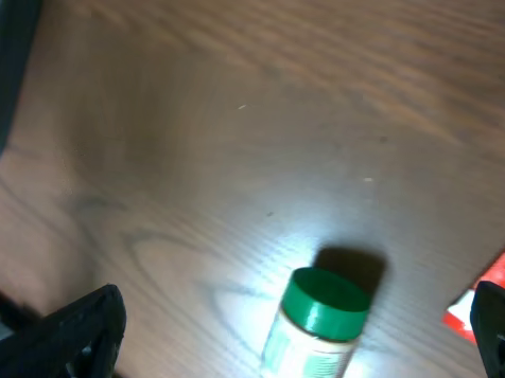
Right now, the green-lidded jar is 15.8cm from the gripper tips.
